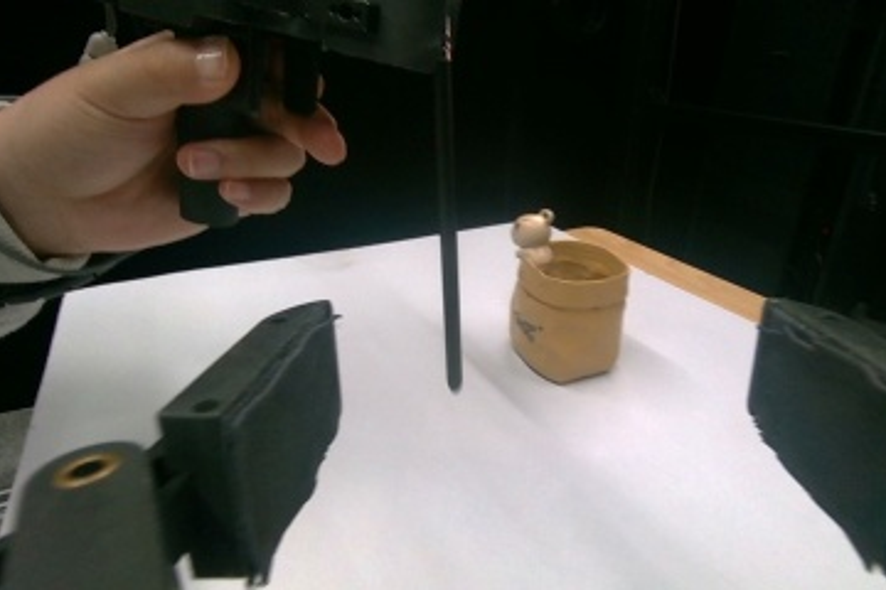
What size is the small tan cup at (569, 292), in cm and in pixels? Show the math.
Actual size ≈ 10.4 cm
Opposite edges: (558, 382), (576, 241)
Apparent size = sqrt((576 - 558)^2 + (382 - 241)^2) = 142 px
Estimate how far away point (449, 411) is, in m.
0.331
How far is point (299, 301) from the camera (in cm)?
45.9
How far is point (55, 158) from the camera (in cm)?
20.6
